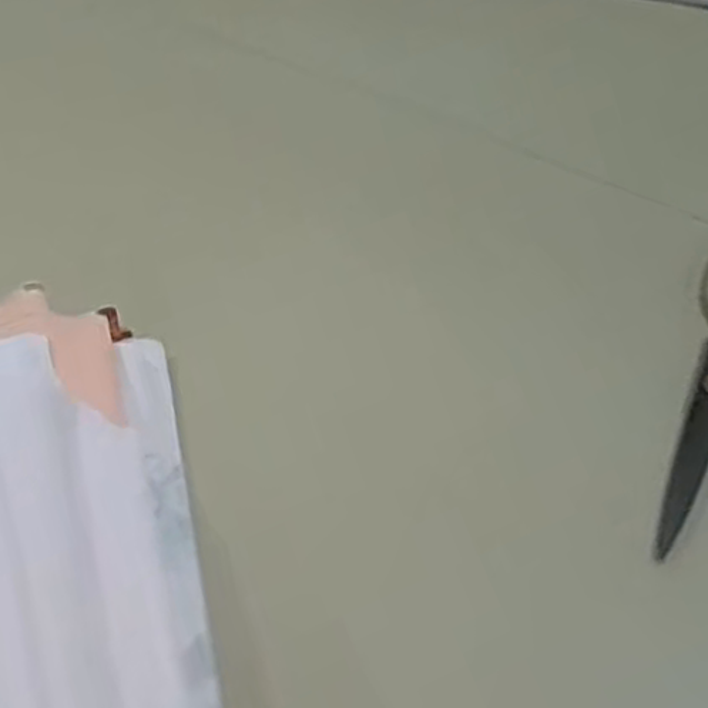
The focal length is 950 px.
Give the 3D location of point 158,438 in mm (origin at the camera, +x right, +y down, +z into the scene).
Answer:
(-116, 48, 587)

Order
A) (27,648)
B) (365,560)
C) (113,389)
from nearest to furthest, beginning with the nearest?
1. (27,648)
2. (113,389)
3. (365,560)

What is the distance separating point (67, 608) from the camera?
45.6 centimetres

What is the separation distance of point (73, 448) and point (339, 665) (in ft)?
0.774

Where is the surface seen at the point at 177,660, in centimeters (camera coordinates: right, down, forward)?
(-8.5, 14.5, 49.3)

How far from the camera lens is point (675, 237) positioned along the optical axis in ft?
2.167

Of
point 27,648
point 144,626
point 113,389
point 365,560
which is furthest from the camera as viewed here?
point 365,560

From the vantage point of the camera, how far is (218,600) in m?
0.562

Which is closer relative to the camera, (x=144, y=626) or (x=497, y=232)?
(x=144, y=626)

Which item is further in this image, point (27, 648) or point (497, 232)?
point (497, 232)

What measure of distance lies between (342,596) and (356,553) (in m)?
0.028

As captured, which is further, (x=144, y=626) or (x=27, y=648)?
(x=144, y=626)

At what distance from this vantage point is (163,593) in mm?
506

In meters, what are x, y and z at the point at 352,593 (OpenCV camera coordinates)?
(0.000, 0.152, 0.649)

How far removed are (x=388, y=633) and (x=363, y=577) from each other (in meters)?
0.037

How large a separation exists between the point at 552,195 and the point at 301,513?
1.015 feet

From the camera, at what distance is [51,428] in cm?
51.6

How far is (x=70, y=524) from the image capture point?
0.483 m

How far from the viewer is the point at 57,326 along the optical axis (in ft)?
1.938

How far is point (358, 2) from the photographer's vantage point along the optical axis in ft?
2.836

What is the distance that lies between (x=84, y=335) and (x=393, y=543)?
0.241m

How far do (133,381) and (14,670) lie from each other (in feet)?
0.665

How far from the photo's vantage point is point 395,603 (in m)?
0.646
